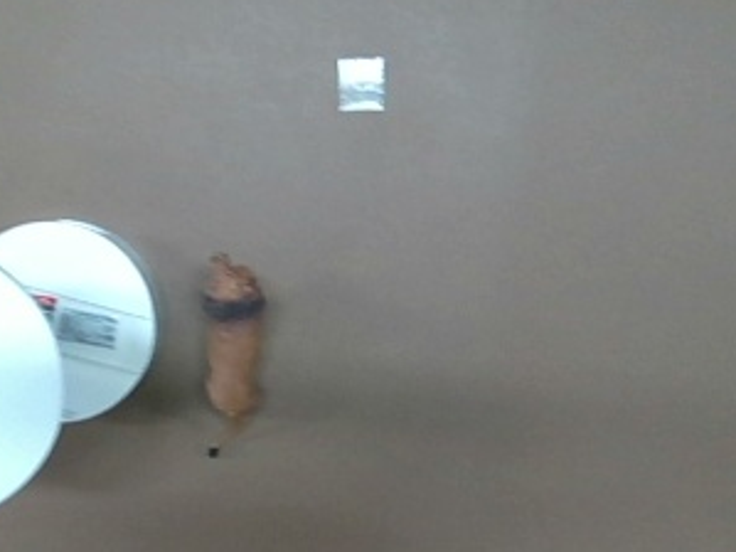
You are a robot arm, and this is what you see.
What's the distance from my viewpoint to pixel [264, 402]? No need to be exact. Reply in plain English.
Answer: About 579 millimeters from the camera.
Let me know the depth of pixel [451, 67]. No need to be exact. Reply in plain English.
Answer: The camera is 568 millimeters from pixel [451, 67].
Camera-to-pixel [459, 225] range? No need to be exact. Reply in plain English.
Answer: Somewhere near 578 millimeters.
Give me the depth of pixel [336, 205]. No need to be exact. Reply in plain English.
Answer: Approximately 571 millimeters.
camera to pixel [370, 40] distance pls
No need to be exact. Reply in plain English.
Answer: Depth: 563 millimeters.
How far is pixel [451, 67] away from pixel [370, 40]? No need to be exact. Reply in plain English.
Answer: Straight line: 49 millimeters.
